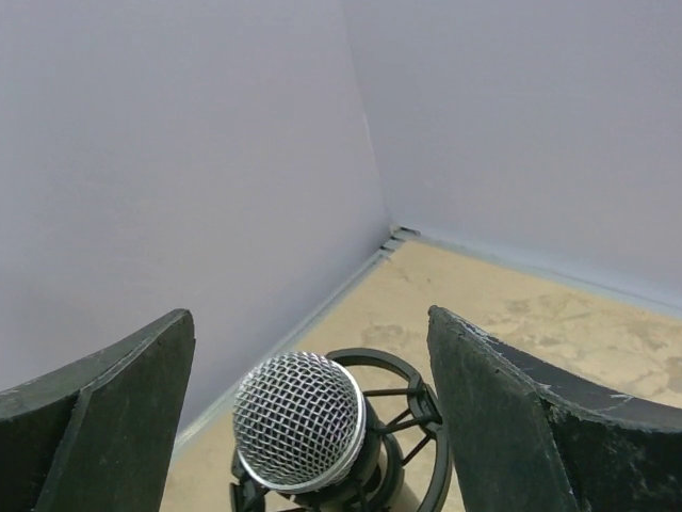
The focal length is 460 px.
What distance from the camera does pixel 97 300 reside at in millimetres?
502

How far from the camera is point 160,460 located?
11.1 cm

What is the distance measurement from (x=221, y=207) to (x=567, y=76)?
416 mm

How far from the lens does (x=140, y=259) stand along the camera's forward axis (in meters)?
0.525

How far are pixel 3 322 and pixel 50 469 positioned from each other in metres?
0.476

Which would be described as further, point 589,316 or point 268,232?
point 268,232

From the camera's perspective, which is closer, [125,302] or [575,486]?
[575,486]

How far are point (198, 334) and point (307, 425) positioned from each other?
48.4cm

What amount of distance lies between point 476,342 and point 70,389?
0.087 m

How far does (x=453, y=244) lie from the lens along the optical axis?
0.740 metres

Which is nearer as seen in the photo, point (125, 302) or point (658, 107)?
point (658, 107)

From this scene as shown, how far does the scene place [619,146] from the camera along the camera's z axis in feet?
1.640

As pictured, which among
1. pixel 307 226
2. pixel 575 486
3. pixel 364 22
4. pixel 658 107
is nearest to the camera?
pixel 575 486

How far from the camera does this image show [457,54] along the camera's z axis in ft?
1.835

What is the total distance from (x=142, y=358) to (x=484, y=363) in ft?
0.251

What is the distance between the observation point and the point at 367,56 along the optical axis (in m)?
0.651

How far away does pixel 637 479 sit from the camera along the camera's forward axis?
2.24 inches

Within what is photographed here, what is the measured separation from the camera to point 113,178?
1.577ft

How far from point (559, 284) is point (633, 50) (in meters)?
0.287

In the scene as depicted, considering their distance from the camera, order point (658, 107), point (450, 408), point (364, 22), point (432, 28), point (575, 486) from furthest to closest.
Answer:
1. point (364, 22)
2. point (432, 28)
3. point (658, 107)
4. point (450, 408)
5. point (575, 486)

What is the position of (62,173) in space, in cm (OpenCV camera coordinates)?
(-27.9, -8.3, 44.4)

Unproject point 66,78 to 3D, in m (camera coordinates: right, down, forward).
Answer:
(-0.263, -0.170, 0.425)

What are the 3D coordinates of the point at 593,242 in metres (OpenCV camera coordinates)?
(0.311, -0.016, 0.592)
